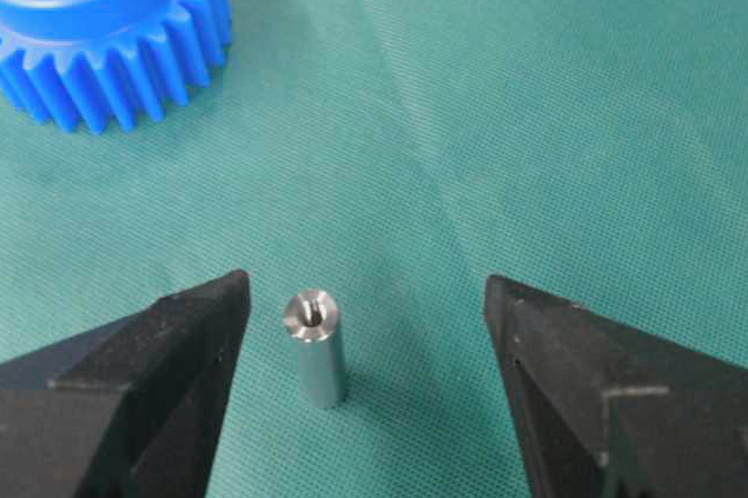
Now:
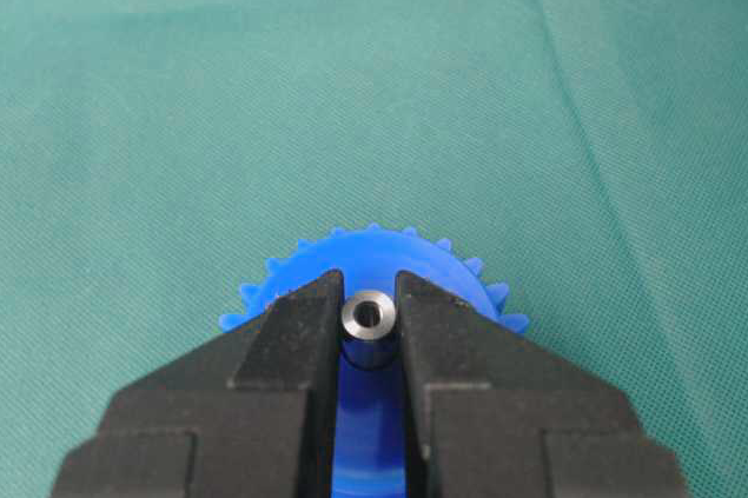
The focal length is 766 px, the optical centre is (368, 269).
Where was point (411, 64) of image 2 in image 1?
out of view
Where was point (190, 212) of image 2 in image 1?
out of view
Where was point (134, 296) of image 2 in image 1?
out of view
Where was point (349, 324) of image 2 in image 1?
moved
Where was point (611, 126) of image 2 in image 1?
out of view
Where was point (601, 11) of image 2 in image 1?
out of view
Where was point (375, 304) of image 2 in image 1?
moved
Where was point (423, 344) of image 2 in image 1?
on the gripper
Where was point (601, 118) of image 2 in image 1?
out of view
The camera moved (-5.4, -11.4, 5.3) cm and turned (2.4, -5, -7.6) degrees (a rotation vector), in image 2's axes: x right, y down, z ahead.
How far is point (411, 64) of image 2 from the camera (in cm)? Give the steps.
In image 1: out of view, so can't triangulate
Estimated depth: about 27.2 cm
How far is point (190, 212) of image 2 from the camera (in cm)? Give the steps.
In image 1: out of view, so can't triangulate
Estimated depth: about 24.3 cm
